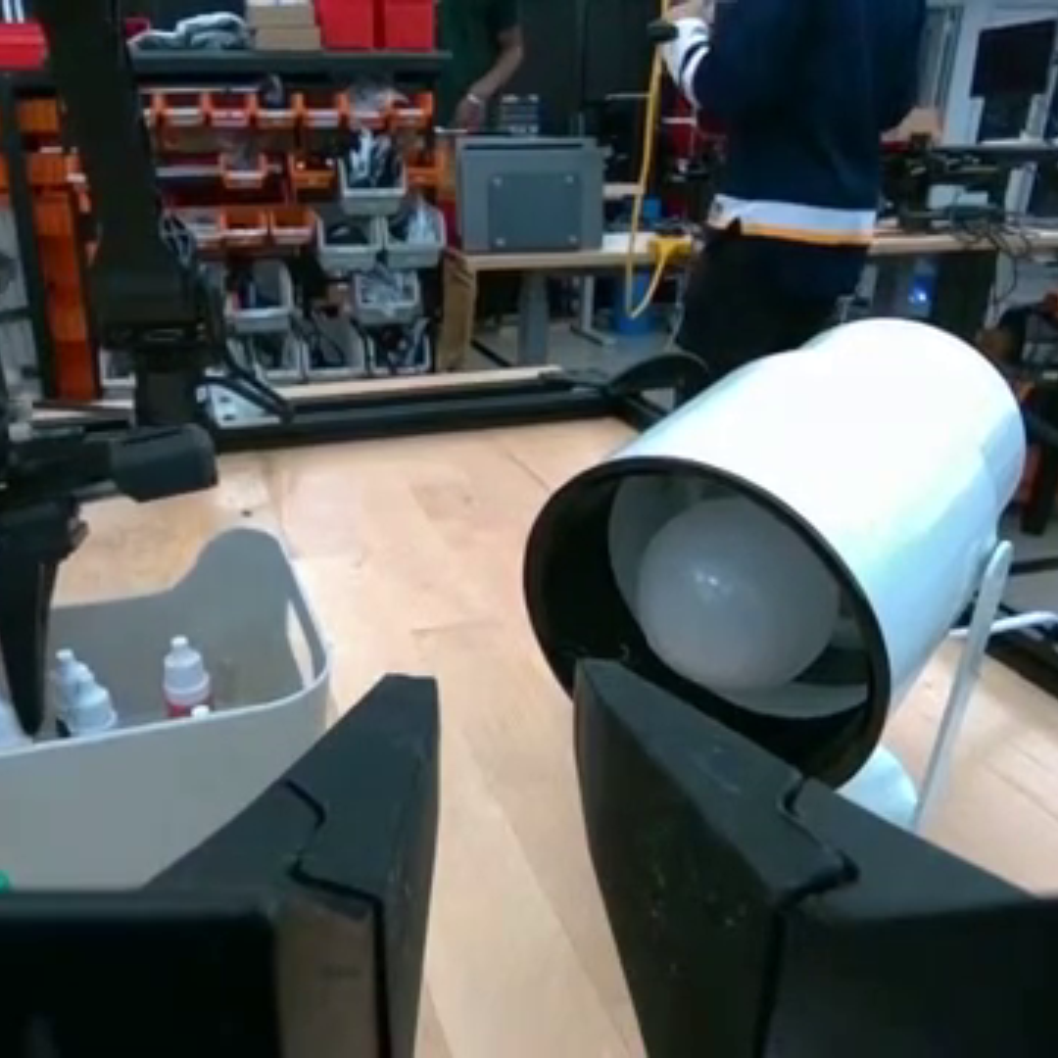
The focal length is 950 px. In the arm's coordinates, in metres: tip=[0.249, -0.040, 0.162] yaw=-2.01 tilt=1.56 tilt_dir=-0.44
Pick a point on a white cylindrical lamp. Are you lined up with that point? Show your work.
White cylindrical lamp: at (806, 530)
Spot straight below the gripper: below the picture
Gap right in the picture ≈ 0.080 m
Gap up in the picture ≈ 0.109 m
Picture right, in the arm's axes = (cos(yaw), sin(yaw)) = (cos(-2.01), sin(-2.01)) = (-0.425, -0.905)
Picture up, in the arm's axes = (-sin(yaw), cos(yaw)) = (0.905, -0.425)
Move = gap right × picture right + gap up × picture up = 0.080 × (-0.425, -0.905) + 0.109 × (0.905, -0.425) = (0.065, -0.119) m
Goal = tip + move = (0.249, -0.040) + (0.065, -0.119) = (0.314, -0.159) m
Distance to move = √(0.065² + (-0.119)²) = 0.136 m
Lined up (within 0.02 m)? 0.136 ≥ 0.02, so no
